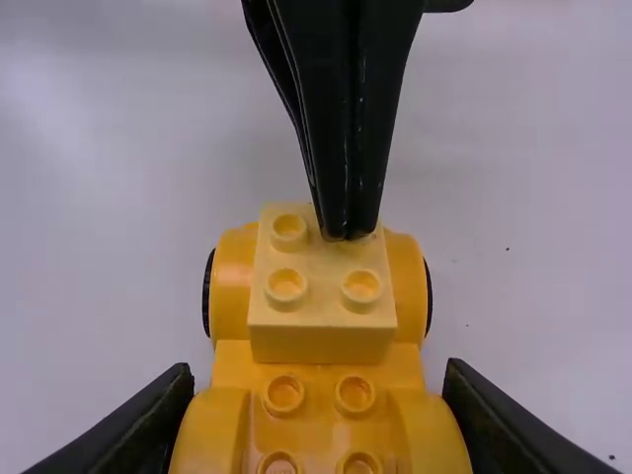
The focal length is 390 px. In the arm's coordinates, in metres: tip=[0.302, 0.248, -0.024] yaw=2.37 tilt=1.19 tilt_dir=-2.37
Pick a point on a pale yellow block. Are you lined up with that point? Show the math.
Pale yellow block: pixel (321, 341)
Going straight down, the gripper lands at: (320, 383)
Gap right in the image ≈ -0.001 m
Gap up in the image ≈ 0.005 m
Image right, in the arm's axes = (cos(yaw), sin(yaw)) = (cos(2.37), sin(2.37)) = (-0.717, 0.697)
Image up, in the arm's axes = (-sin(yaw), cos(yaw)) = (-0.697, -0.717)
Move = gap right * image right + gap up * image up = -0.001 * (-0.717, 0.697) + 0.005 * (-0.697, -0.717) = (-0.003, -0.004) m
Goal = tip + move = (0.302, 0.248) + (-0.003, -0.004) = (0.299, 0.244) m
Length of the move = sqrt((-0.003)^2 + (-0.004)^2) = 0.005 m
Lined up (within 0.02 m)? 0.005 < 0.02, so yes
